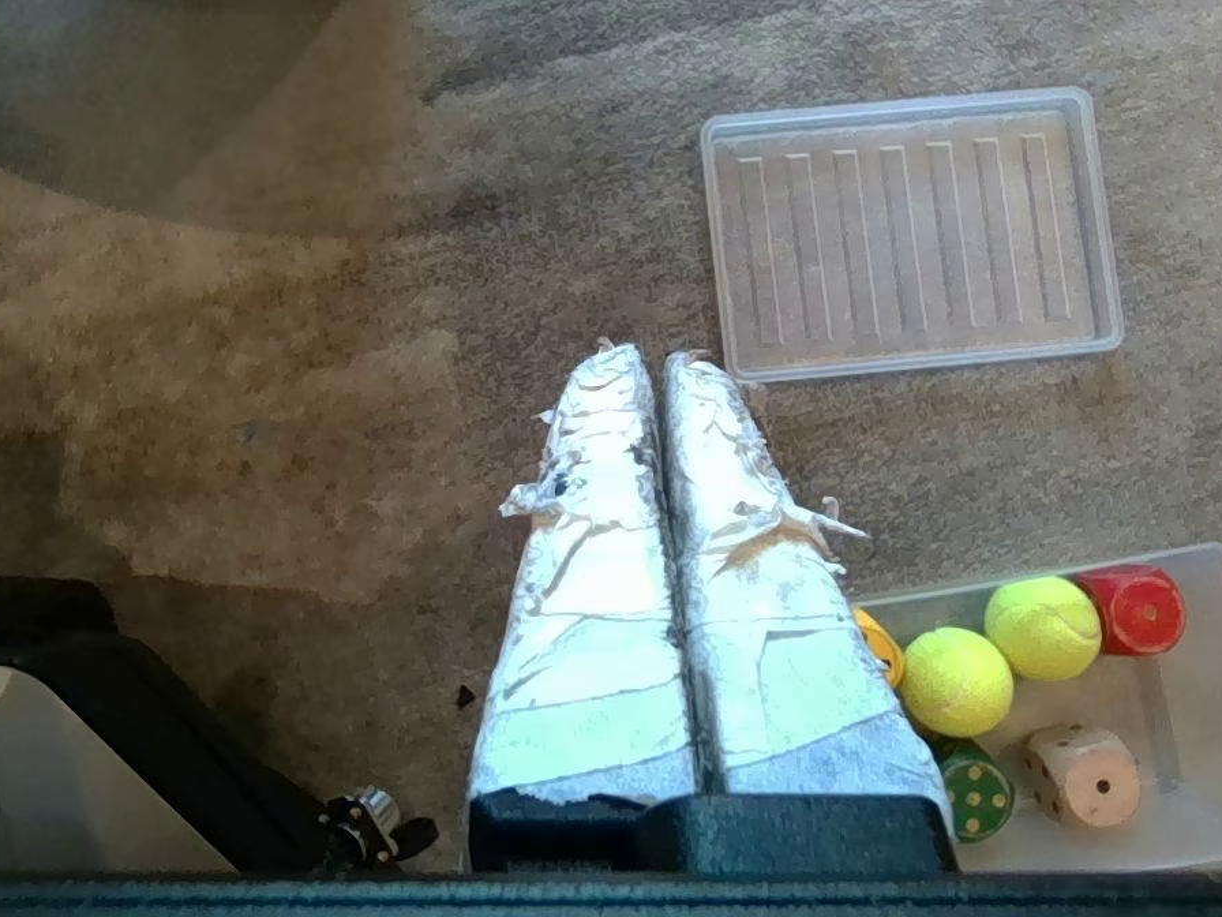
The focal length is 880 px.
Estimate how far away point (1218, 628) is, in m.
0.522
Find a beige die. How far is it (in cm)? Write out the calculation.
Location: (1080, 774)
Edge pixels: (1078, 725), (1078, 828)
Size in the image = 828 - 725 = 103 px
Actual size: about 6.1 cm
Depth = focal length * actual size / size in the image = 880 * 6.1 / 103 = 52.1 cm
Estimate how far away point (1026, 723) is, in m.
0.577
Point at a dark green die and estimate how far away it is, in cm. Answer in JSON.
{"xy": [975, 796], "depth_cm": 52.4}
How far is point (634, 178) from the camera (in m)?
0.609
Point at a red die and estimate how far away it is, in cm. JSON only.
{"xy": [1134, 612], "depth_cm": 53.8}
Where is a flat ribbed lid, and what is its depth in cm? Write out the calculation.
Location: (914, 235)
Edge pixels: (713, 252), (1109, 217)
Size in the image = sqrt((1109 - 713)^2 + (252 - 217)^2) = 398 px
Actual size: about 28.0 cm
Depth = focal length * actual size / size in the image = 880 * 28.0 / 398 = 61.9 cm
